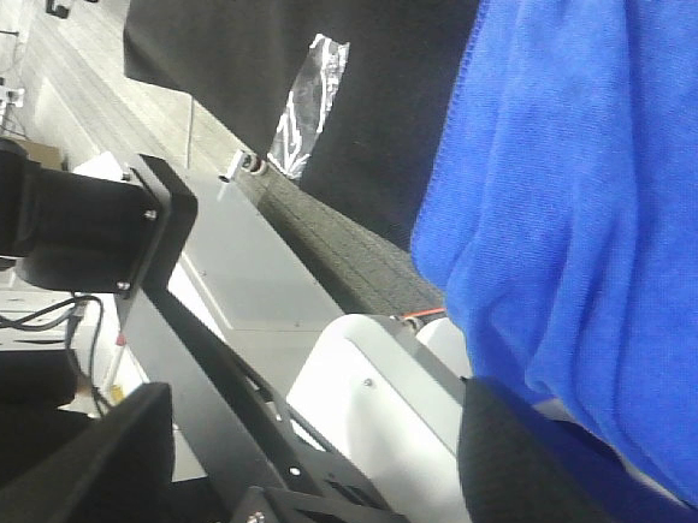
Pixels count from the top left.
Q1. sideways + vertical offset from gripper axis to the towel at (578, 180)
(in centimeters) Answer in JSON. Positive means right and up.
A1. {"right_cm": 11.4, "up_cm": 1.6}

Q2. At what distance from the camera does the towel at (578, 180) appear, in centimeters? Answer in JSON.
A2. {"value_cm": 25.3}

